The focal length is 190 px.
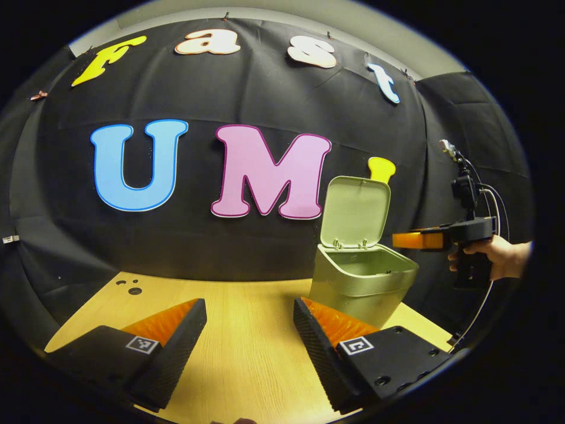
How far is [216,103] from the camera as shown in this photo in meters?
0.432

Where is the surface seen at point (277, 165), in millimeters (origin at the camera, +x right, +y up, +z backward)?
(-11, 152, -532)

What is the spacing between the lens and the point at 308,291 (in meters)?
0.645

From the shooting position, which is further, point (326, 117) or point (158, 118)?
point (326, 117)

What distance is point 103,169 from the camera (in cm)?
35.4

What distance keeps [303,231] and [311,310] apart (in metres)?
0.518

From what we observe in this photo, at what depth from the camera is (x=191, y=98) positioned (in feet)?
1.319

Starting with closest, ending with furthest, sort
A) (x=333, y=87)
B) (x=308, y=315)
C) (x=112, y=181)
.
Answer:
(x=308, y=315) < (x=112, y=181) < (x=333, y=87)

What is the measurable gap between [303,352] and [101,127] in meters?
0.929

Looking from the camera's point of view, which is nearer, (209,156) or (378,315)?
(378,315)

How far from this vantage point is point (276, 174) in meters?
0.537

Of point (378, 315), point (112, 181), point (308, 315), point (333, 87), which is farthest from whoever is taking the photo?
point (333, 87)

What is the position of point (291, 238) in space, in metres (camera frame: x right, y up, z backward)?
(0.030, -0.102, -0.631)

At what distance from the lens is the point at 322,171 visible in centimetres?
58.5

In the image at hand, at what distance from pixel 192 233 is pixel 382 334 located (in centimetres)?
56.5

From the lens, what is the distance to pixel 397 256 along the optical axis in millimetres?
385

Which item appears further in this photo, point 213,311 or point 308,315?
point 213,311

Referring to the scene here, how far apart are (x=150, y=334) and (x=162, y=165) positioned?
497mm

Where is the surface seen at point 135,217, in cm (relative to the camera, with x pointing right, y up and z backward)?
(-44.0, -1.4, -44.3)

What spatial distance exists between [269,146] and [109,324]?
0.759 meters

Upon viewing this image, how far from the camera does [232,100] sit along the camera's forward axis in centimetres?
44.3

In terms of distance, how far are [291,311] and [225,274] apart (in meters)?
0.278

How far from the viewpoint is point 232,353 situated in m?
0.313
